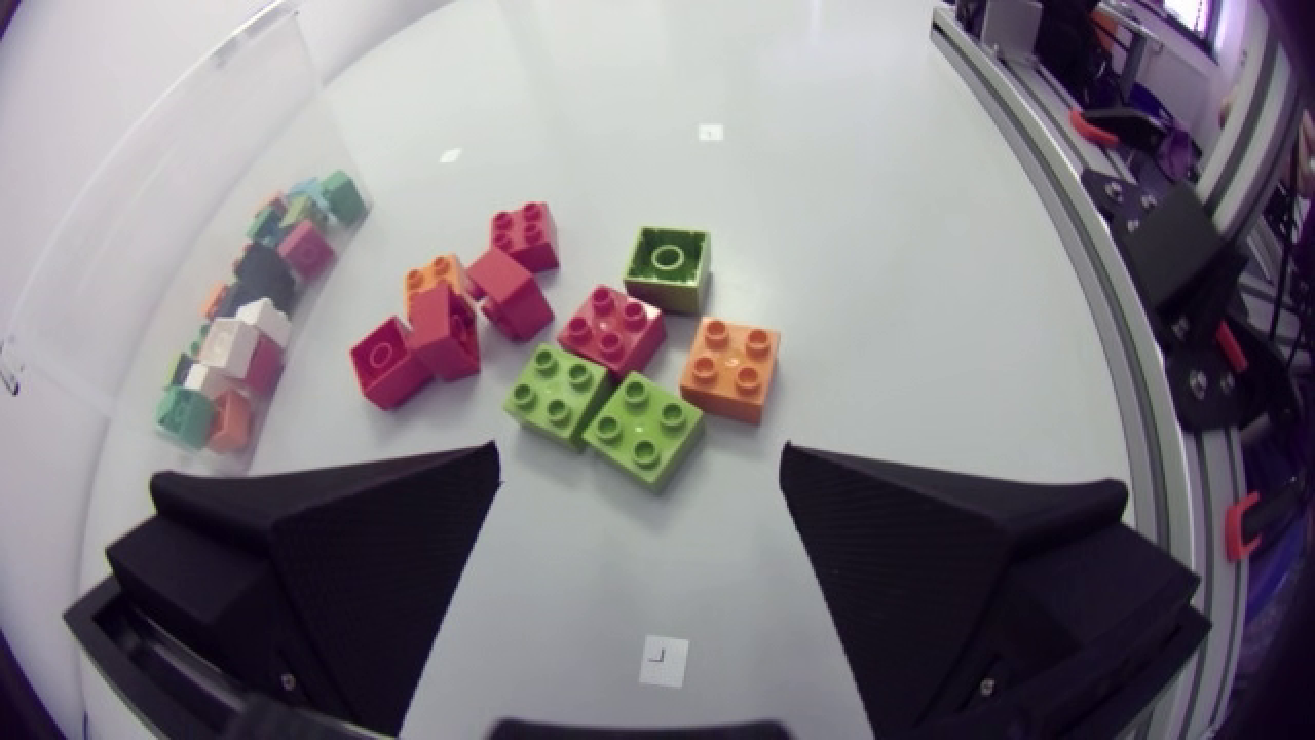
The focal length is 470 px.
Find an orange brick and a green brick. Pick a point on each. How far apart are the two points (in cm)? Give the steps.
Orange brick: pixel (732, 350), depth: about 17.1 cm
Green brick: pixel (646, 430), depth: about 16.0 cm
Offset across the image: about 4.2 cm
Depth offset = 17.1 - 16.0 = 1.1 cm
Distance = sqrt(offset across the image^2 + depth offset^2) = sqrt(4.2^2 + 1.1^2) = 4.3 cm
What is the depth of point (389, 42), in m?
0.630
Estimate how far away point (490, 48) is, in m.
0.452
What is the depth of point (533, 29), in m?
0.459
